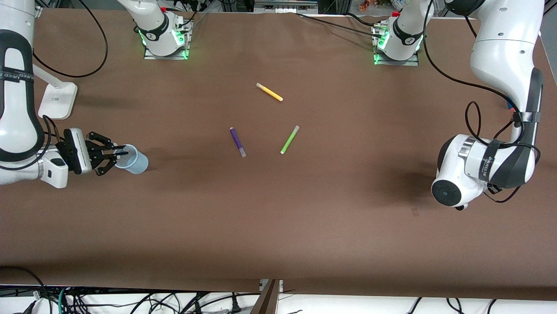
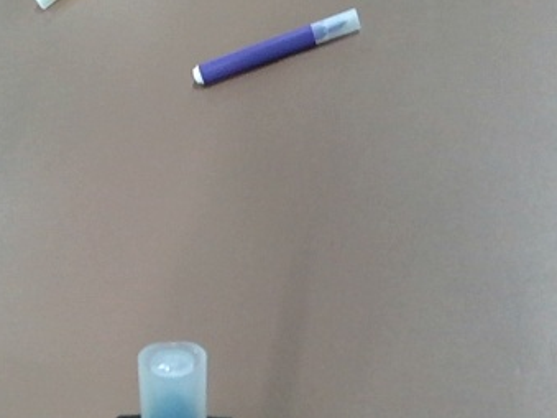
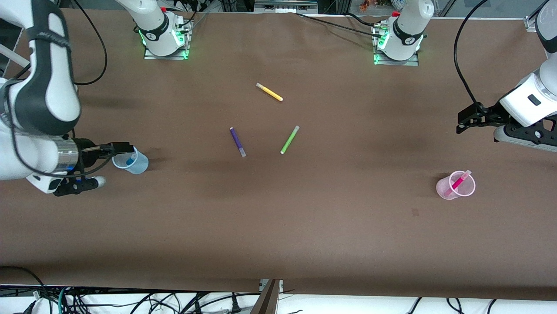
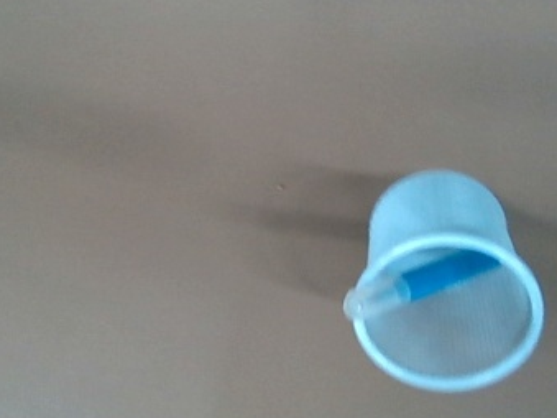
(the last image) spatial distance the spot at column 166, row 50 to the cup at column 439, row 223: 0.190 m
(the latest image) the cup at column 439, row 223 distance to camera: 0.319 m
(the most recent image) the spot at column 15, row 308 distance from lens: 0.488 m
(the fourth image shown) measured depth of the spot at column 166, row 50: 0.383 m
